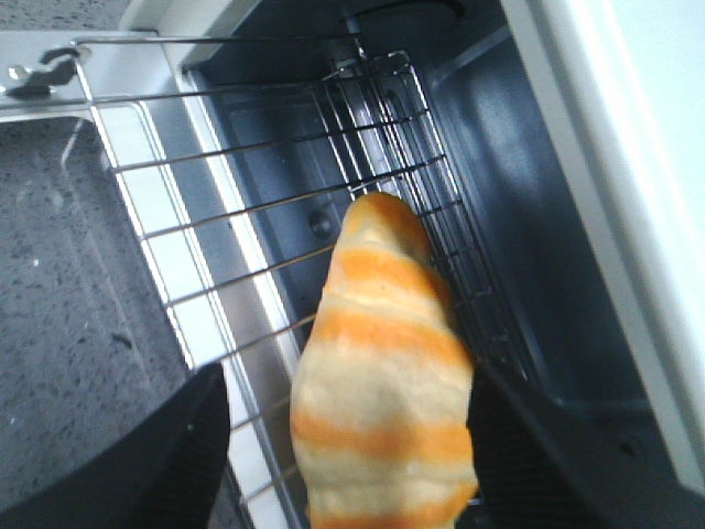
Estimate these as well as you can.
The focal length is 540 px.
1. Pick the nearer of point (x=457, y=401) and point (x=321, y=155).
point (x=457, y=401)
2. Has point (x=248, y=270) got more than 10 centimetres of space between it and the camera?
yes
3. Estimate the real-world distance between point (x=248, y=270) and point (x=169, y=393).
about 6 centimetres
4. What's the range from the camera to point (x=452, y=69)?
about 31 centimetres
